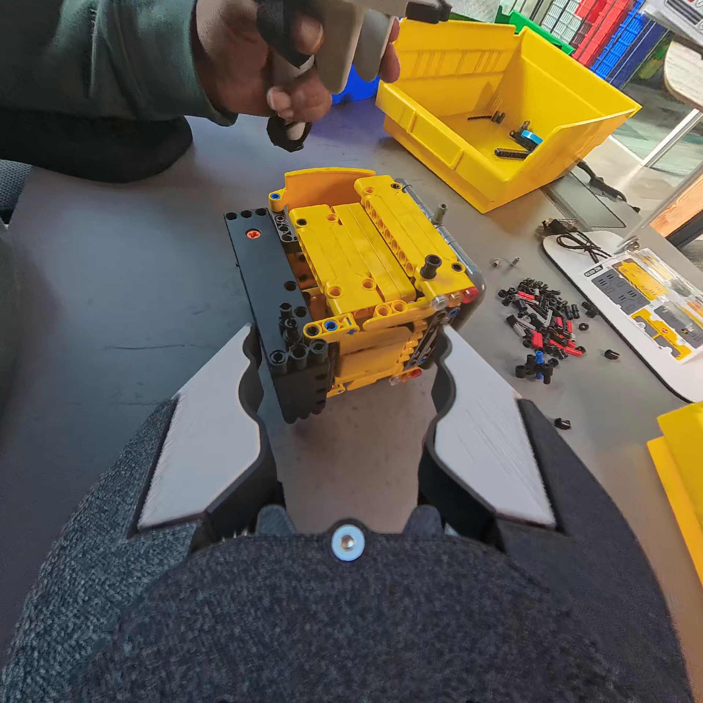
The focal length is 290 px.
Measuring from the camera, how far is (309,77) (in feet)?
0.669

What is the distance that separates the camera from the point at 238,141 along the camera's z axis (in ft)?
1.054

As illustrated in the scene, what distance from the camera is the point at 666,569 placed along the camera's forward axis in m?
0.184

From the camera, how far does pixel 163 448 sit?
0.072 meters

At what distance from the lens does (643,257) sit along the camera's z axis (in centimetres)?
37.9

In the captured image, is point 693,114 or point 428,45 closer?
point 428,45

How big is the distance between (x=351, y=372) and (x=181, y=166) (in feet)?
0.905

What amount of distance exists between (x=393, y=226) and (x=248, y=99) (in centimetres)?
19.3

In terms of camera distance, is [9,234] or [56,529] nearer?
[56,529]

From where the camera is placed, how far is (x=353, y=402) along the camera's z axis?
195 millimetres

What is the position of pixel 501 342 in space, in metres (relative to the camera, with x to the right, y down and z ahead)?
(0.130, -0.008, 0.255)

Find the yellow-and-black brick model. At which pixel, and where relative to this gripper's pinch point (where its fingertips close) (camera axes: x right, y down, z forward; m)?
(353, 289), offset (0.001, -0.012, -0.026)

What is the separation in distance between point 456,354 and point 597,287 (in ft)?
1.066

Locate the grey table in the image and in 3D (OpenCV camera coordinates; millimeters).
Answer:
[114,304], at (-155, -31, 192)

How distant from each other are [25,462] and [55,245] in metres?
0.150

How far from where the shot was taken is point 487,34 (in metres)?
0.406

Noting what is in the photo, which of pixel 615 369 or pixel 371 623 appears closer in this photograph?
pixel 371 623

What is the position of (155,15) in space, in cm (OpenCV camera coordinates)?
(-13.0, -22.3, 19.6)

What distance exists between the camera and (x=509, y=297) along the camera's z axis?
0.913ft
